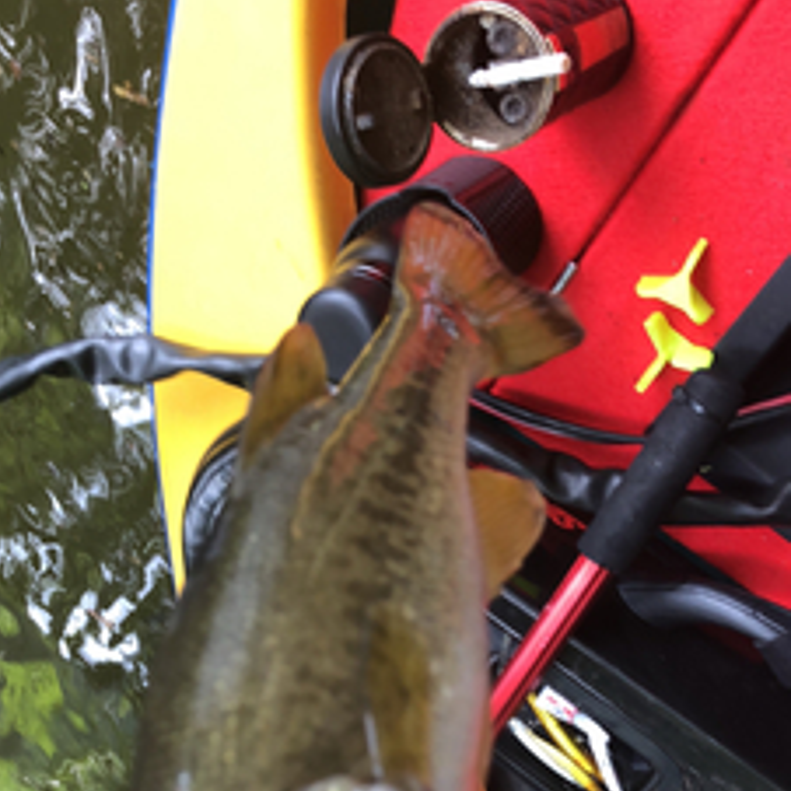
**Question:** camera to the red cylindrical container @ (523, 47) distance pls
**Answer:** 555 mm.

